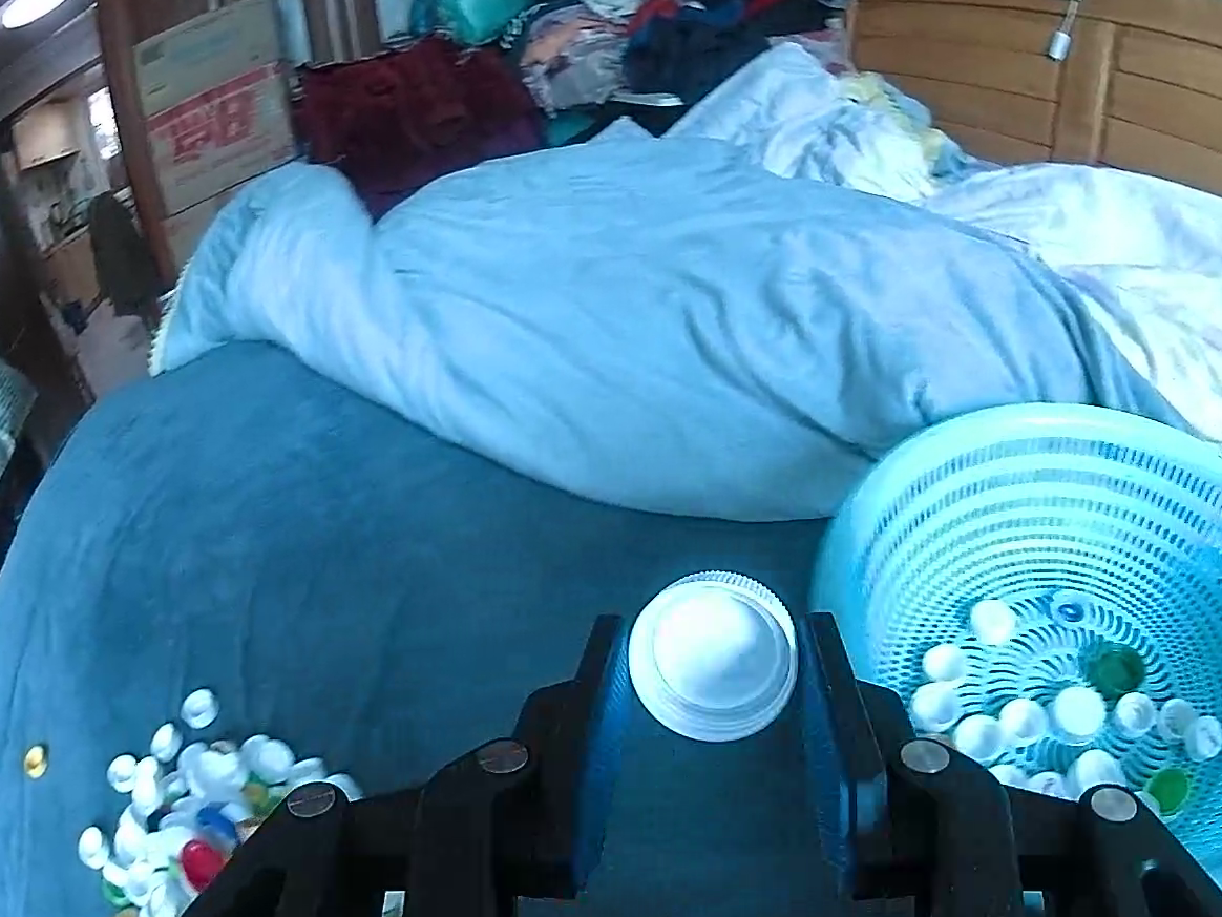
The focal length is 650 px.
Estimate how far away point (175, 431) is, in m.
0.721
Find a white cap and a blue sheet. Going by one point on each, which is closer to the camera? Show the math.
White cap: pixel (711, 671), depth ≈ 10.9 cm
Blue sheet: pixel (338, 549), depth ≈ 53.0 cm
Compare the depths: 10.9 < 53.0
Closer to the camera: white cap
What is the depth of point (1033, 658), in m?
0.391
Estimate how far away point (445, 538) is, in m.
0.541
